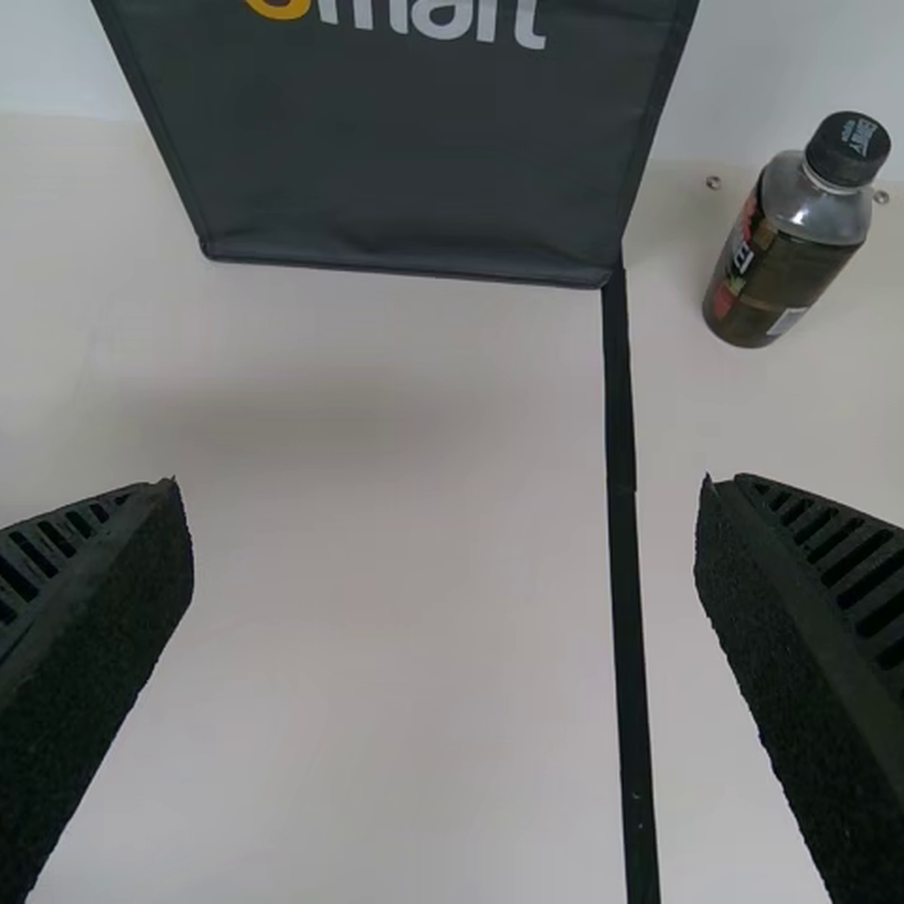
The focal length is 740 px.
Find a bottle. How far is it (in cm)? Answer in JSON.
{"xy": [807, 215], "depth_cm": 42.4}
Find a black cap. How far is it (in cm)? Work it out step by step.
Pixel: (848, 149)
Edges: (818, 129), (879, 169)
Apparent span = sqrt((879 - 818)^2 + (169 - 129)^2) = 73 px
True span ≈ 4.0 cm
Distance from the camera = focal length * true span / apparent span = 740 * 4.0 / 73 = 40.5 cm
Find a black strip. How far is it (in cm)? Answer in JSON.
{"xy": [614, 300], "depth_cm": 54.1}
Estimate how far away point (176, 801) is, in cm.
38.0
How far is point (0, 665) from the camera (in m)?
0.07
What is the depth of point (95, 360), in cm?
48.9
